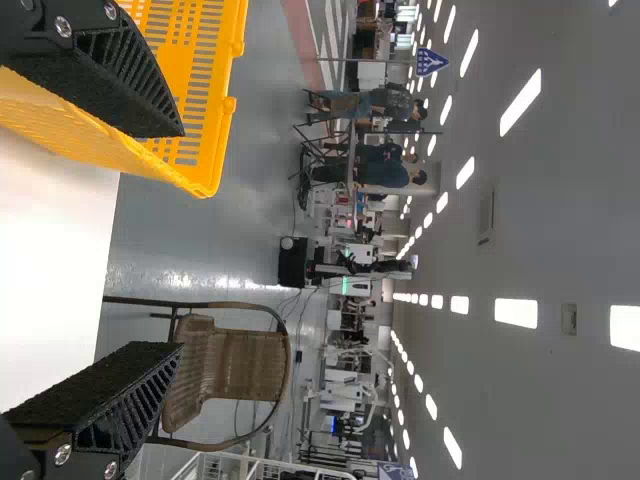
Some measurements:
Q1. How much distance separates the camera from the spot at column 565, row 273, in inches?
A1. roughly 130.4in

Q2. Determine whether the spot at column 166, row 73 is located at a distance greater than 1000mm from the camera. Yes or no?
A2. no

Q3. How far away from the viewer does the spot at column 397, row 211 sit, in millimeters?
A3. roughly 8758mm

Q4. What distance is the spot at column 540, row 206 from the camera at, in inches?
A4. roughly 152.0in

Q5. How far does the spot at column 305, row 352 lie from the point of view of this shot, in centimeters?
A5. roughly 682.2cm

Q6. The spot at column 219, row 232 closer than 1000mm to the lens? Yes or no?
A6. no

